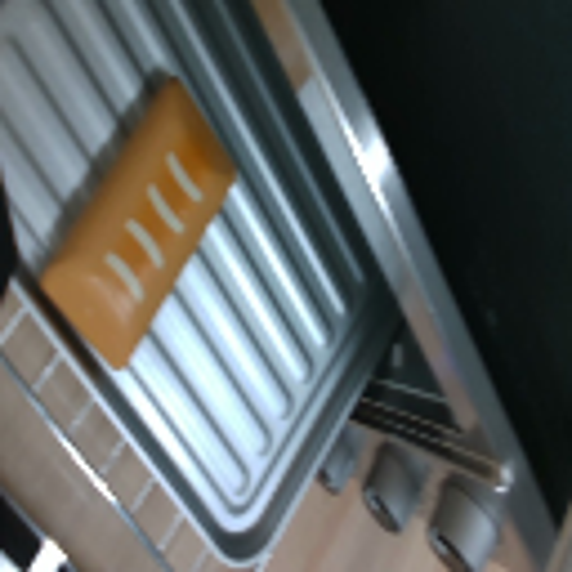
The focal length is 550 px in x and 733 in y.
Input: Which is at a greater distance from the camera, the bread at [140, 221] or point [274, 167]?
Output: Point [274, 167].
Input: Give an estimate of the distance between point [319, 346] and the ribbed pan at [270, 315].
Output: Around 3.7cm.
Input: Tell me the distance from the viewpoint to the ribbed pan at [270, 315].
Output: Around 32.6cm.
